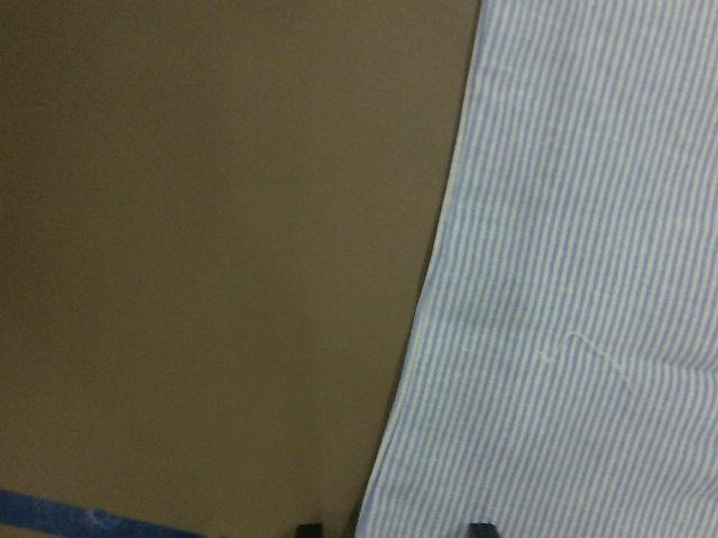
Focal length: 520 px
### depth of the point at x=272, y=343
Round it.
about 15 cm

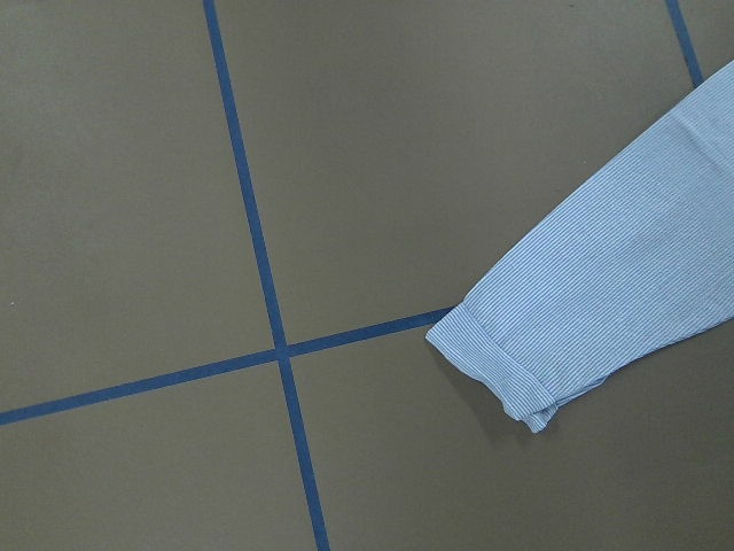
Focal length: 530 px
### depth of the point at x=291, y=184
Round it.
about 46 cm

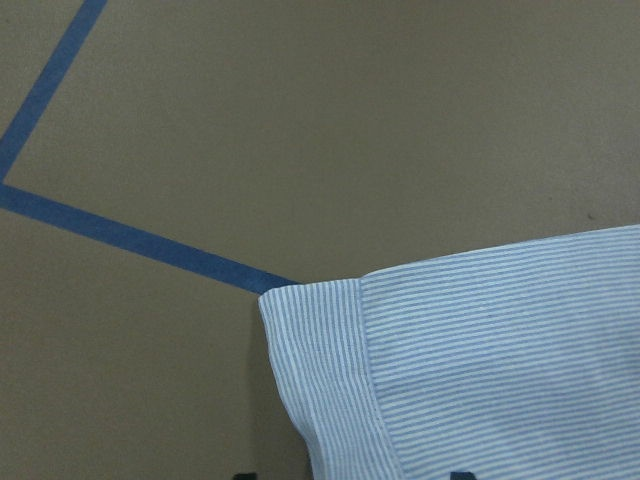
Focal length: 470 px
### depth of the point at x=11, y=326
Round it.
about 17 cm

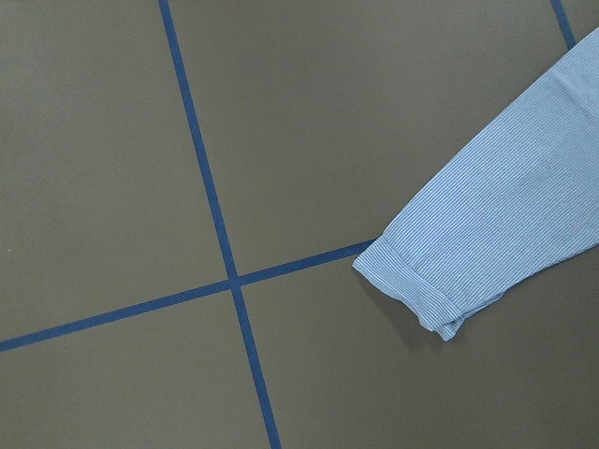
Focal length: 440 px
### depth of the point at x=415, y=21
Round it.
about 45 cm

